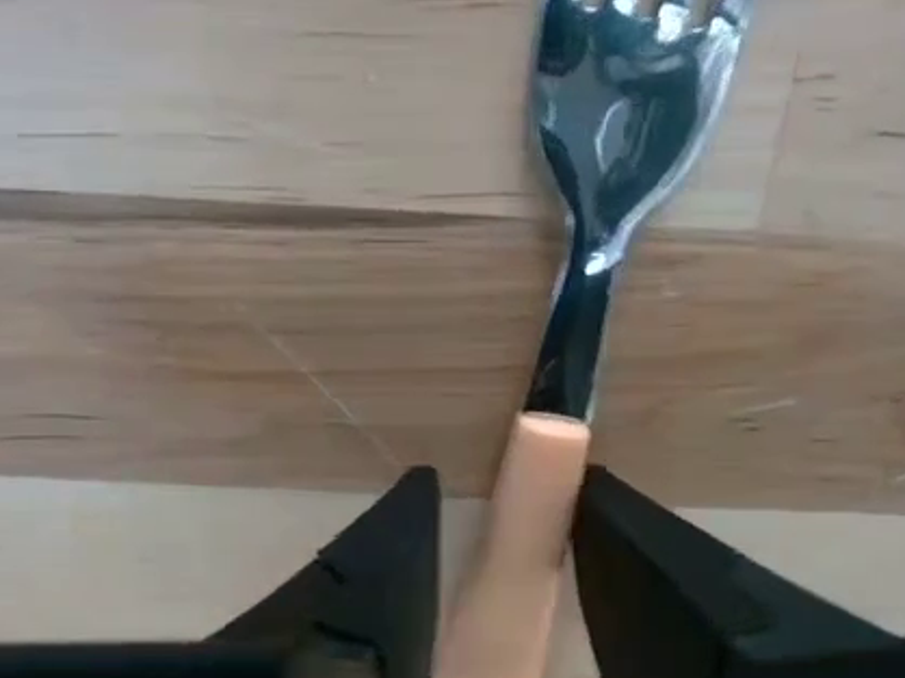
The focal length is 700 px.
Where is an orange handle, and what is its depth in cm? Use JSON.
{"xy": [492, 642], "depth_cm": 10.9}
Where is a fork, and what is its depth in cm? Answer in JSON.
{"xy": [633, 59], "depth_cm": 8.5}
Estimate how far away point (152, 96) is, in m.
0.086
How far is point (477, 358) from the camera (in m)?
0.102
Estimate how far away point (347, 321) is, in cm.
9.9
